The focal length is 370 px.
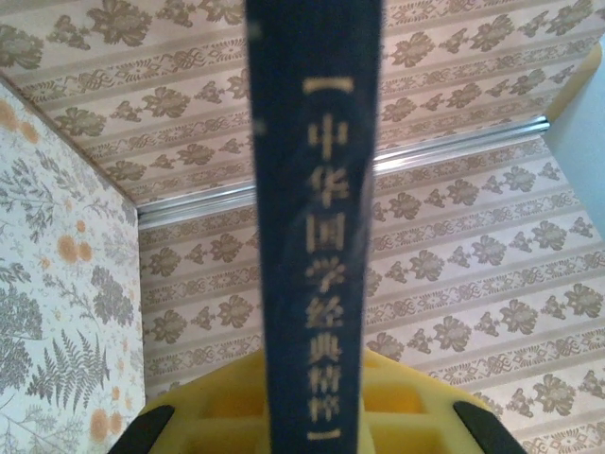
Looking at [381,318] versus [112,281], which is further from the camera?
[381,318]

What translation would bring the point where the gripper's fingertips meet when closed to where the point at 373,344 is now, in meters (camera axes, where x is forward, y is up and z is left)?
(0.612, -0.190, -0.129)

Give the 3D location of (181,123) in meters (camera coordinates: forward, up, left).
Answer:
(0.629, 0.178, 0.214)

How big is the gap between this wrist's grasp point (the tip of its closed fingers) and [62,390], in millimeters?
472

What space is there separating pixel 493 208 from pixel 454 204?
0.09 metres

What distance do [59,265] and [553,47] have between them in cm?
87.9

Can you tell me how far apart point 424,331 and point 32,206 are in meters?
0.67

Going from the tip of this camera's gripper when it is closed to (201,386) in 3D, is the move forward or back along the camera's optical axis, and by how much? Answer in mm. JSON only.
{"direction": "back", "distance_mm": 24}

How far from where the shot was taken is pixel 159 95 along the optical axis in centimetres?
56.5

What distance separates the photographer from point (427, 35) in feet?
1.89

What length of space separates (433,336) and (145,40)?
68.4 centimetres

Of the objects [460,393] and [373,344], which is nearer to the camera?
[460,393]

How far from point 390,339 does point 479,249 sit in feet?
0.88

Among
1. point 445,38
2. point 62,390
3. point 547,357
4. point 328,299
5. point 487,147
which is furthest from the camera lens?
point 487,147

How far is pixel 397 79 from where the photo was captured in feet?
2.12

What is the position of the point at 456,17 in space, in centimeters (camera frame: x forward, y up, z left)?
(55.6, 32.0, -22.9)

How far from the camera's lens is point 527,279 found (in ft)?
2.41

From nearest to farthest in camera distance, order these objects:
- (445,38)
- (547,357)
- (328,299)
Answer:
1. (328,299)
2. (445,38)
3. (547,357)

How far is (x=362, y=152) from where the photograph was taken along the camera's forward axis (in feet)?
0.13

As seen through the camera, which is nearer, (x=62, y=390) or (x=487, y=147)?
(x=62, y=390)

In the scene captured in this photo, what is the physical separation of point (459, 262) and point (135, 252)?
65.3 cm

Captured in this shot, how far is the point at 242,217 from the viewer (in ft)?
2.73

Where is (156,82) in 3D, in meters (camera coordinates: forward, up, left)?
(0.543, 0.215, 0.222)

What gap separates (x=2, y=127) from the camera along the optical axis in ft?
1.42

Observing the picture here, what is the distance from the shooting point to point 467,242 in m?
0.78

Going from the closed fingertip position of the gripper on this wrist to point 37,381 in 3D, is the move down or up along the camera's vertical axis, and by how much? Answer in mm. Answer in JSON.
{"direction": "down", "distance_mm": 133}

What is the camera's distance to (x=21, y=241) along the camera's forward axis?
0.42 meters
